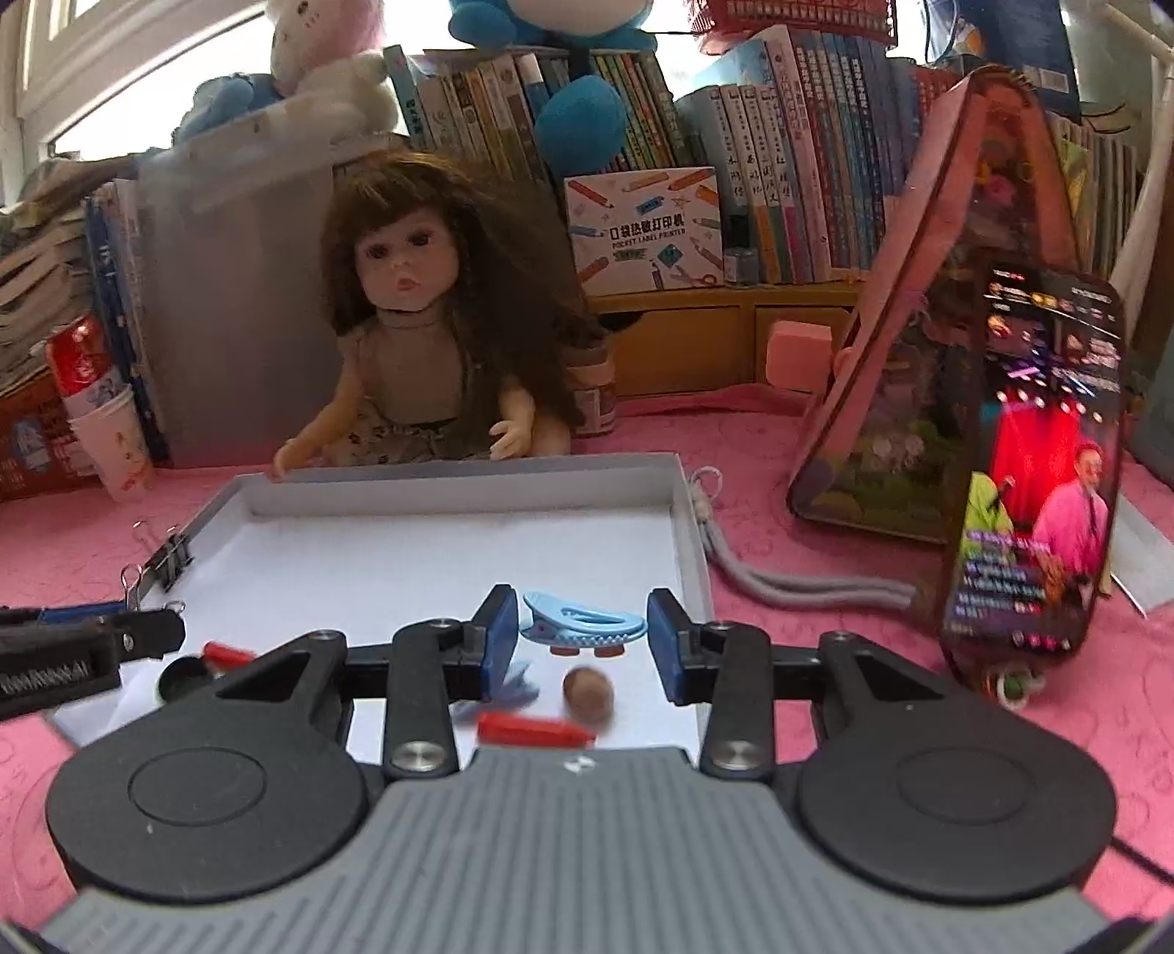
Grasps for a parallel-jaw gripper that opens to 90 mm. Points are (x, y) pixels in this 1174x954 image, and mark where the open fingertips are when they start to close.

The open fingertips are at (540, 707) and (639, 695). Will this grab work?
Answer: Yes

